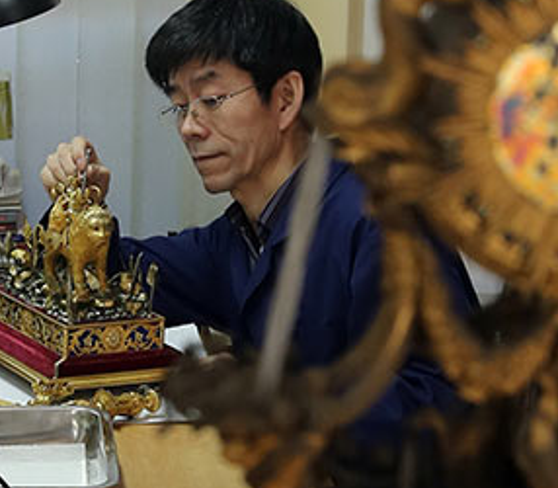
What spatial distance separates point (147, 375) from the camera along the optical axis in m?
2.34

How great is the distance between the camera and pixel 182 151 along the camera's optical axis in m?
3.45

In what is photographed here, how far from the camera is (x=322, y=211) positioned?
7.11ft

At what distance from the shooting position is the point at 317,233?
2156 millimetres

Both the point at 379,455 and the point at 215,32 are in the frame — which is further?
the point at 215,32

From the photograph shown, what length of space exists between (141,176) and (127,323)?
3.75ft

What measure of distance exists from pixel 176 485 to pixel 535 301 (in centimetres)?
102

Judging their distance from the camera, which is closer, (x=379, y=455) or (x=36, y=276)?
(x=379, y=455)

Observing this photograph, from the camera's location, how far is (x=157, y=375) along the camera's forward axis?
2342 mm

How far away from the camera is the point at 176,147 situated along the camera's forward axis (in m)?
3.45

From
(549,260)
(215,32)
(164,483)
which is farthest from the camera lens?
(215,32)

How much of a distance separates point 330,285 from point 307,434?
118 cm

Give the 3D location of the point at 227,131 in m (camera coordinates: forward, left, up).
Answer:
(2.33, 0.07, 0.15)

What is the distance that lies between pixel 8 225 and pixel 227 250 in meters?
0.74

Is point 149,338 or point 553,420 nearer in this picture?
point 553,420

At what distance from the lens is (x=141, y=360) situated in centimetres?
234

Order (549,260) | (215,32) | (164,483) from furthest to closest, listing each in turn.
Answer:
1. (215,32)
2. (164,483)
3. (549,260)

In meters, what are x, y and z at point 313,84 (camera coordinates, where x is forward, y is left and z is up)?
(2.39, -0.05, 0.22)

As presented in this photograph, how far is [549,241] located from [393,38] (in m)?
0.14

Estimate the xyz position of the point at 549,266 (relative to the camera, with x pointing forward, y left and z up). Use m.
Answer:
(0.95, -0.15, -0.01)

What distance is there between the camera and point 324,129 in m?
0.96

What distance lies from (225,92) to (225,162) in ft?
0.32

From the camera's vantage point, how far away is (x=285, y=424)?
36.9 inches
